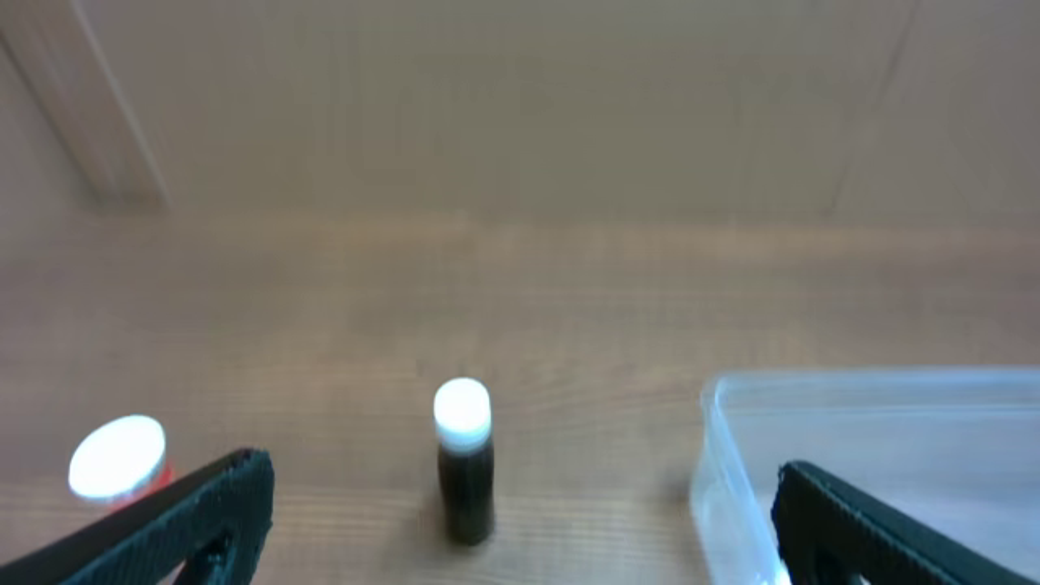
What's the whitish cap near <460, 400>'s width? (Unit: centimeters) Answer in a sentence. To fit around the whitish cap near <460, 400>, the fingers should spread 2.9 centimeters.
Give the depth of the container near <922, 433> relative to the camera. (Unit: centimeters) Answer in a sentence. Seen from the camera, the container near <922, 433> lies at a depth of 34.6 centimeters.
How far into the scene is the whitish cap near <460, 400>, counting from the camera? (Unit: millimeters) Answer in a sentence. From the viewpoint of this photo, the whitish cap near <460, 400> is 281 millimeters away.
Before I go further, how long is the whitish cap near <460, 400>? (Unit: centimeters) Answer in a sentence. The actual length of the whitish cap near <460, 400> is close to 4.1 centimeters.
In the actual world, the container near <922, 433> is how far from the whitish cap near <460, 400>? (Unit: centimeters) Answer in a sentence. The Euclidean distance from the container near <922, 433> to the whitish cap near <460, 400> measures 30.7 centimeters.
